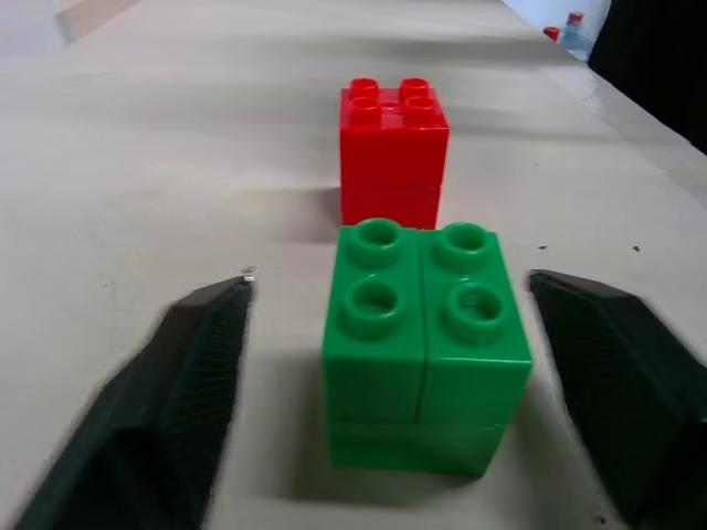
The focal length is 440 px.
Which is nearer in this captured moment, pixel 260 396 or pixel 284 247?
pixel 260 396

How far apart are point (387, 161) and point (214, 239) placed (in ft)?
0.19

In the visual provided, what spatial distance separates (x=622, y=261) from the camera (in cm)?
13.3

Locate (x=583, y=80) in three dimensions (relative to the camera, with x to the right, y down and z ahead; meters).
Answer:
(0.136, -0.110, 0.258)

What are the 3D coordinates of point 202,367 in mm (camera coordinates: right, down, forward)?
(-25, 17, 71)

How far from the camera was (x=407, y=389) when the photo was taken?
7.0 cm

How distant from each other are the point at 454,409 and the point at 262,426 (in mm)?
41

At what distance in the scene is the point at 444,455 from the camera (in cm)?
8.0

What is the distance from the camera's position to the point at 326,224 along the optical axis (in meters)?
0.14

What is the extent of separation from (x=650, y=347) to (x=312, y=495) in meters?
0.06

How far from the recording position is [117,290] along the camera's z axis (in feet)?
0.40

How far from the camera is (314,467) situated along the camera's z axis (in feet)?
0.28

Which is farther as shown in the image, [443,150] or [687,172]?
[687,172]

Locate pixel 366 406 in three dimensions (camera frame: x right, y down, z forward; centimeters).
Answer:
(0.2, 2.4, 7.4)

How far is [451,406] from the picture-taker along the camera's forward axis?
0.07 metres

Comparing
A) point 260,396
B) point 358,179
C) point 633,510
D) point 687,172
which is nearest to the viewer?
point 633,510

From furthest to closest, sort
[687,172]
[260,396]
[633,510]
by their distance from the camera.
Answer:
[687,172], [260,396], [633,510]

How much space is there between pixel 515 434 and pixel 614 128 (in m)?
0.18

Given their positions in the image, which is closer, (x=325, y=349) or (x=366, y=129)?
(x=325, y=349)

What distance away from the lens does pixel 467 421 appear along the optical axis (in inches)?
2.91

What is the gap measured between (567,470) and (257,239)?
0.10 m

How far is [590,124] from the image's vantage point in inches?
8.28
